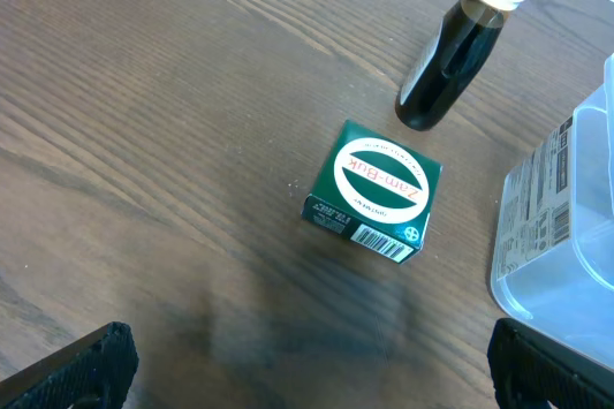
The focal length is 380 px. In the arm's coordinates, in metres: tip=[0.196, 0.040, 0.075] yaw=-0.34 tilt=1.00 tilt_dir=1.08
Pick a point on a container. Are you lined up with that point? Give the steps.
Container: pixel (581, 277)
Spot straight below the gripper: (254, 377)
Error right in the picture ≈ 0.132 m
Error up in the picture ≈ 0.038 m
Picture right, in the arm's axes = (cos(yaw), sin(yaw)) = (cos(-0.34), sin(-0.34)) = (0.943, -0.333)
Picture up, in the arm's axes = (-sin(yaw), cos(yaw)) = (0.333, 0.943)
Move = error right · picture right + error up · picture up = 0.132 · (0.943, -0.333) + 0.038 · (0.333, 0.943) = (0.137, -0.008) m
New position = tip + move = (0.196, 0.040) + (0.137, -0.008) = (0.333, 0.032) m
Distance to move = √(0.137² + (-0.008)²) = 0.137 m
Lined up (within 0.02 m)? 0.137 ≥ 0.02, so no
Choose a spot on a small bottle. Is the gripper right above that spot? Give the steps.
Small bottle: pixel (457, 51)
Spot straight below the gripper: (254, 377)
Error right in the picture ≈ 0.094 m
Error up in the picture ≈ 0.168 m
Picture right, in the arm's axes = (cos(yaw), sin(yaw)) = (cos(-0.34), sin(-0.34)) = (0.943, -0.333)
Picture up, in the arm's axes = (-sin(yaw), cos(yaw)) = (0.333, 0.943)
Move = error right · picture right + error up · picture up = 0.094 · (0.943, -0.333) + 0.168 · (0.333, 0.943) = (0.145, 0.127) m
New position = tip + move = (0.196, 0.040) + (0.145, 0.127) = (0.341, 0.167) m
Distance to move = √(0.145² + 0.127²) = 0.193 m
Lined up (within 0.02 m)? 0.193 ≥ 0.02, so no
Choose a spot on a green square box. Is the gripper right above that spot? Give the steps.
Green square box: pixel (371, 197)
Spot straight below the gripper: (254, 377)
Error right in the picture ≈ 0.052 m
Error up in the picture ≈ 0.087 m
Picture right, in the arm's axes = (cos(yaw), sin(yaw)) = (cos(-0.34), sin(-0.34)) = (0.943, -0.333)
Picture up, in the arm's axes = (-sin(yaw), cos(yaw)) = (0.333, 0.943)
Move = error right · picture right + error up · picture up = 0.052 · (0.943, -0.333) + 0.087 · (0.333, 0.943) = (0.078, 0.065) m
New position = tip + move = (0.196, 0.040) + (0.078, 0.065) = (0.274, 0.105) m
Distance to move = √(0.078² + 0.065²) = 0.102 m
Lined up (within 0.02 m)? 0.102 ≥ 0.02, so no
